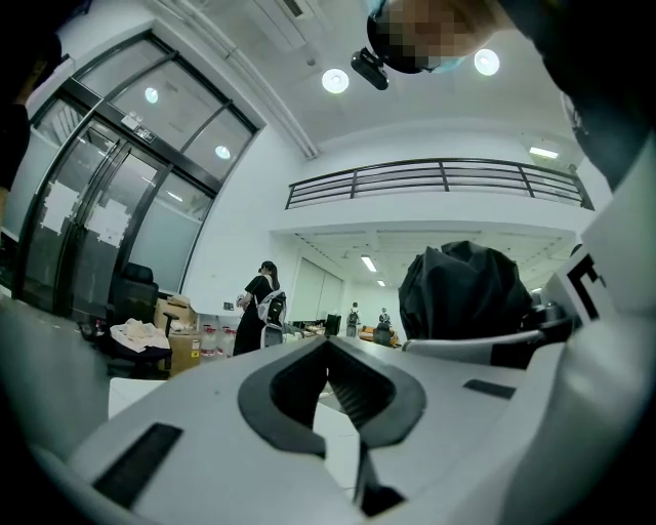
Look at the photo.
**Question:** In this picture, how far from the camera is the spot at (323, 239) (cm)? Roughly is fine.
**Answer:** 366

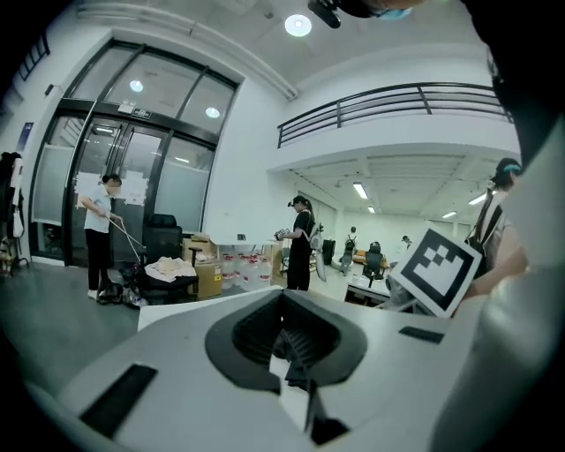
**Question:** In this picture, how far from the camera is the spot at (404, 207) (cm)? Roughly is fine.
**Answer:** 410

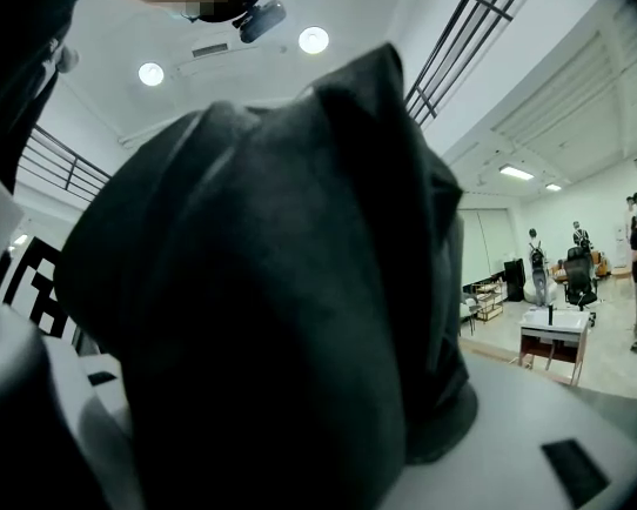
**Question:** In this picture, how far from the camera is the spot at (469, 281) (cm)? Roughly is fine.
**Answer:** 341

